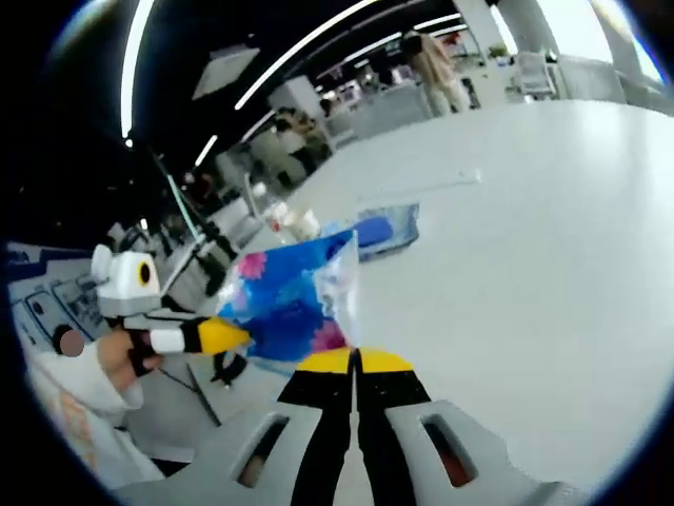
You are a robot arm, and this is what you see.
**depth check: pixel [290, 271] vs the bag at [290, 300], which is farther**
Checking pixel [290, 271] against the bag at [290, 300], the farther from the camera turns out to be pixel [290, 271].

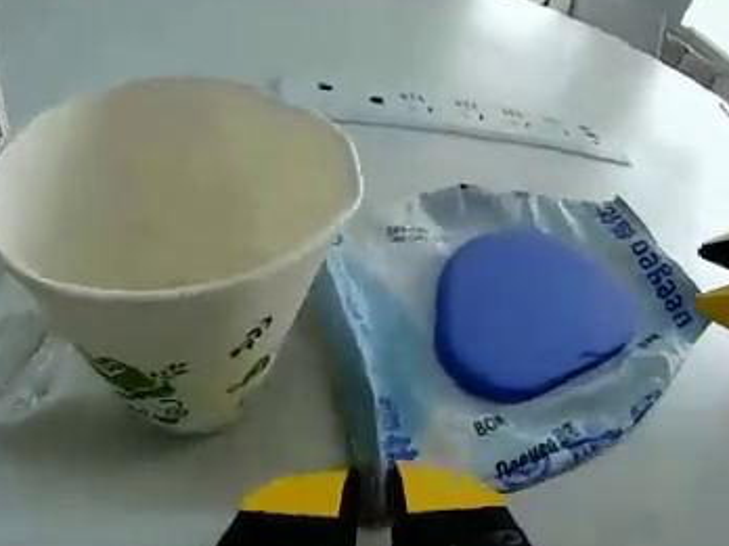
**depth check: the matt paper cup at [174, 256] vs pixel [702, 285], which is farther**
Checking the matt paper cup at [174, 256] against pixel [702, 285], the farther from the camera turns out to be pixel [702, 285].

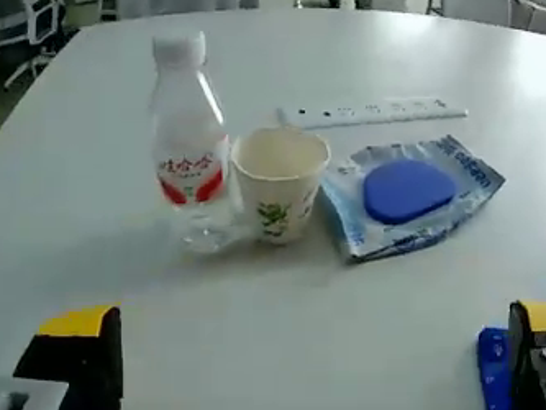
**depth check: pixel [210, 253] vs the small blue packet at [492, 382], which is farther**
Checking pixel [210, 253] against the small blue packet at [492, 382], the farther from the camera turns out to be pixel [210, 253].

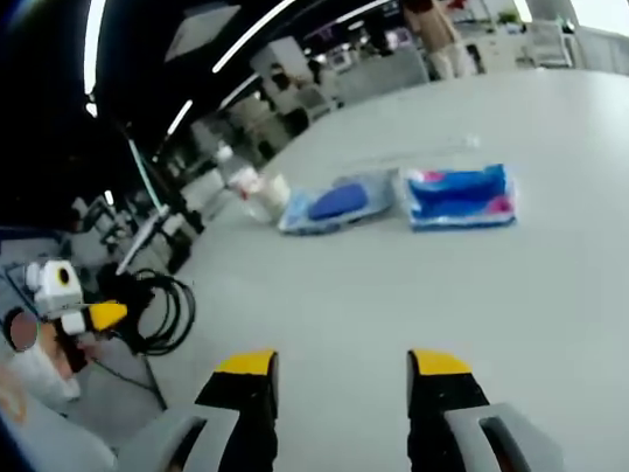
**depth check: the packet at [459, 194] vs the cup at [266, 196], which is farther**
Checking the packet at [459, 194] against the cup at [266, 196], the farther from the camera turns out to be the cup.

